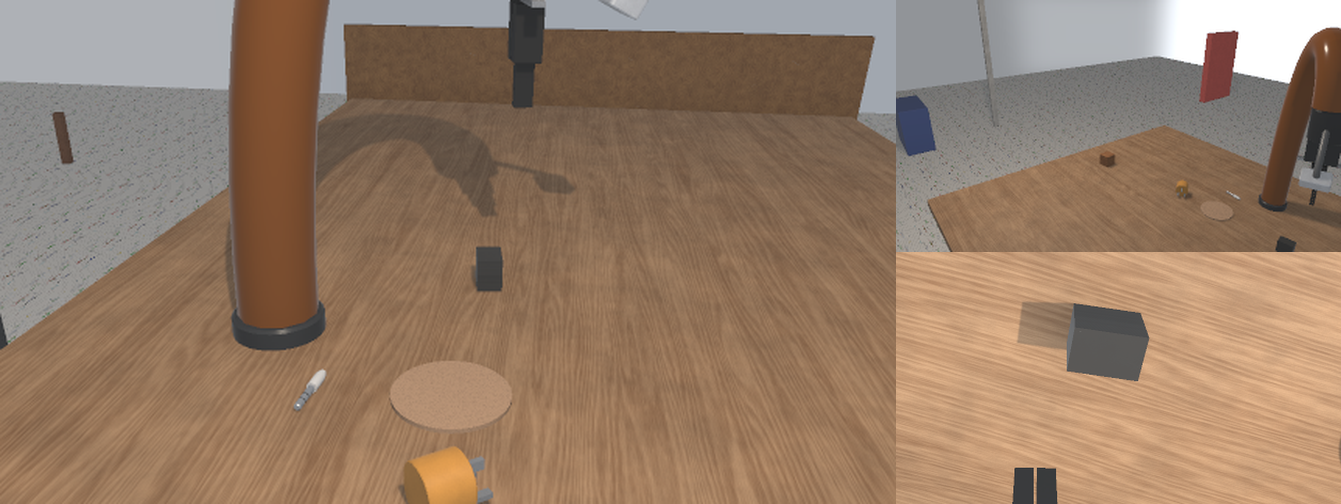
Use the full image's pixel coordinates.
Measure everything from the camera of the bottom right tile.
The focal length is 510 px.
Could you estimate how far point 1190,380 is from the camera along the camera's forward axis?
1.111 ft

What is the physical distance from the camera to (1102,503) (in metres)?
0.38

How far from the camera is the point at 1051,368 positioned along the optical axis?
32.5 centimetres

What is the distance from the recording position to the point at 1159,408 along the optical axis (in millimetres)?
347

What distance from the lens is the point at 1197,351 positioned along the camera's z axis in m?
0.33

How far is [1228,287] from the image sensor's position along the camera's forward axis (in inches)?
12.19
